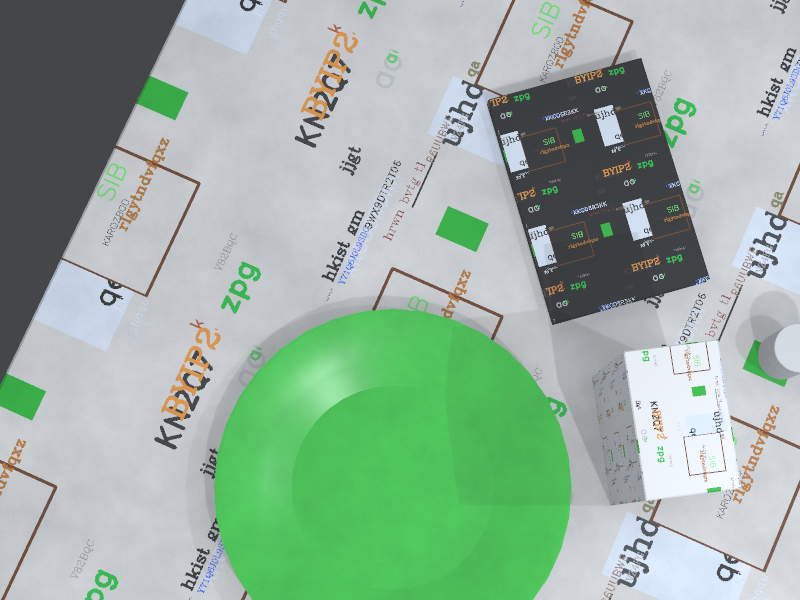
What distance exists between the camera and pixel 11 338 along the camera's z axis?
2105mm

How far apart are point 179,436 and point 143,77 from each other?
3.442 feet

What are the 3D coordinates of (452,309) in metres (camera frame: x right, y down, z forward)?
(0.039, 0.007, 1.208)

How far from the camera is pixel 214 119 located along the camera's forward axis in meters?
1.228

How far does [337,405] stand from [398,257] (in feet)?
0.389

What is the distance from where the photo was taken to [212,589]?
1180mm

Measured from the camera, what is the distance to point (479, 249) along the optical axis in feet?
3.984

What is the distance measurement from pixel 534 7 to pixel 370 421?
0.336m

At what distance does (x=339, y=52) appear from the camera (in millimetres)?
1236

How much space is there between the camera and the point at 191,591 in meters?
1.180

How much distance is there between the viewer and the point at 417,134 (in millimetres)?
1227

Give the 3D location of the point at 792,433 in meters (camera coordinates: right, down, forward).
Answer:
(0.286, 0.097, 1.195)

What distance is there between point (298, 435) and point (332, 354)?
64mm

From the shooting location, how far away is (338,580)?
117.6 cm
